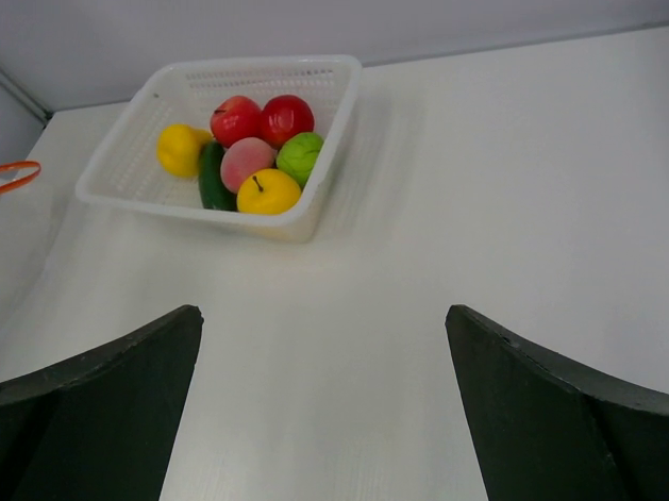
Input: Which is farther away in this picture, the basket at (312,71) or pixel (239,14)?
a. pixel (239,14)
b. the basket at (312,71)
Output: a.
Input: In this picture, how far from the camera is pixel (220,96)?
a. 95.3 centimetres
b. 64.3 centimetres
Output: b.
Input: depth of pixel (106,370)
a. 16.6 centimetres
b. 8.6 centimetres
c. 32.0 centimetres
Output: b.
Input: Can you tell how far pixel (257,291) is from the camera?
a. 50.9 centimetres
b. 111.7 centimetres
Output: a.
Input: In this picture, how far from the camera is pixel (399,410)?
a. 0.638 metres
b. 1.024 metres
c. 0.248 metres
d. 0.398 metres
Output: d.
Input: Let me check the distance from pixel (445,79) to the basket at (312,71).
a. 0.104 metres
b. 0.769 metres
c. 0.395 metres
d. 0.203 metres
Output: d.
